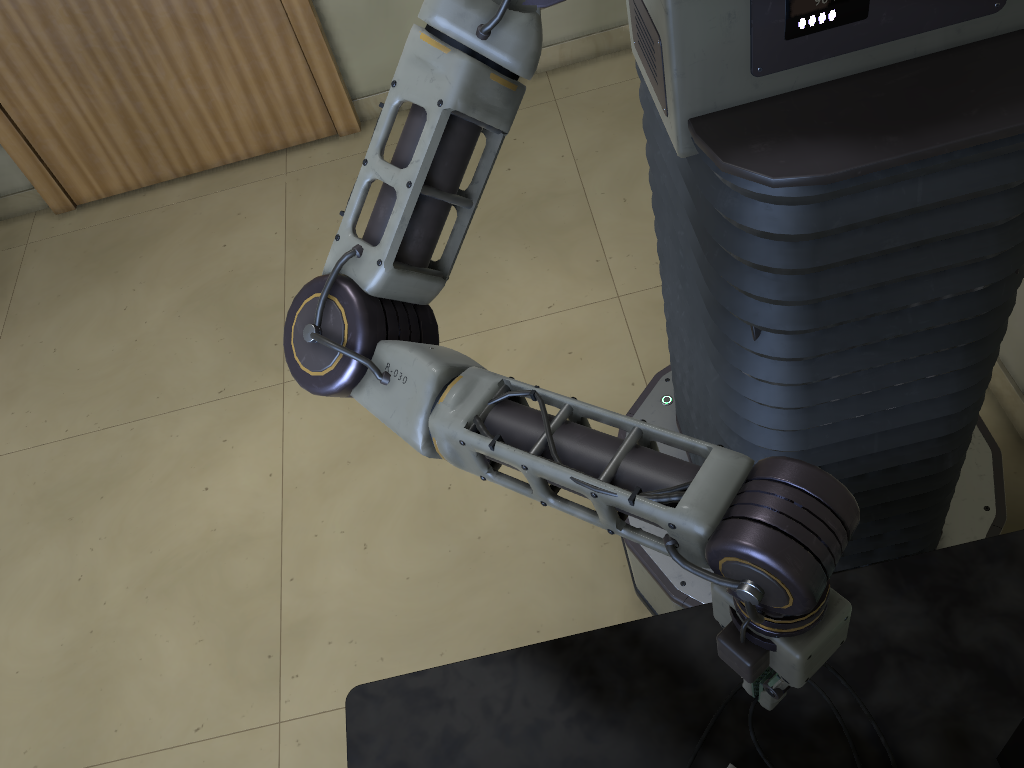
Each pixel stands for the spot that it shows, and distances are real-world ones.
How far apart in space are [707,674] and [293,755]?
1.014m

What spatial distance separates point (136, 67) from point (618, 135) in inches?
51.24

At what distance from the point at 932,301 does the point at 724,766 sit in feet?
1.523

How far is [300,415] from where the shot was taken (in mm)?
2076

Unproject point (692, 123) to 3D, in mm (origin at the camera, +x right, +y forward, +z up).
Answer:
(153, 783, 221)

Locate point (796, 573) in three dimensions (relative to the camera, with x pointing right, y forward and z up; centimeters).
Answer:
(16.2, 52.6, -10.8)

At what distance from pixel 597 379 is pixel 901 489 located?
0.898 meters

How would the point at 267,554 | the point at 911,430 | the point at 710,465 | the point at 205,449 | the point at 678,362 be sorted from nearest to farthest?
the point at 710,465 → the point at 911,430 → the point at 678,362 → the point at 267,554 → the point at 205,449

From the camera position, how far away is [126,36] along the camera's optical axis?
2.401m

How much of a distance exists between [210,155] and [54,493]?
1118 millimetres

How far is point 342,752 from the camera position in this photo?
5.192 feet

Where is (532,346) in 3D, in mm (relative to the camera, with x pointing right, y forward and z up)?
(46, 2060, 84)

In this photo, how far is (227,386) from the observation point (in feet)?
7.152

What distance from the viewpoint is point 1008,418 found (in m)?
1.710

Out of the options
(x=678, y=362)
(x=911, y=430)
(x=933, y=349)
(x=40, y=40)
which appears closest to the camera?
(x=933, y=349)

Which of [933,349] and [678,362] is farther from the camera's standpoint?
[678,362]

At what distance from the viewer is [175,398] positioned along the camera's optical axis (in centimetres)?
219.1

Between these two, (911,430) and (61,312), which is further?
(61,312)

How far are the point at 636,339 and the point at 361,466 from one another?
65.2 centimetres

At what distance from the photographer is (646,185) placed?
2.309 metres

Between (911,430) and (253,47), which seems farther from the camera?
(253,47)

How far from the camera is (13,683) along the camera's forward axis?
1.802 meters

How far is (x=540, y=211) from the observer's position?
2332 millimetres
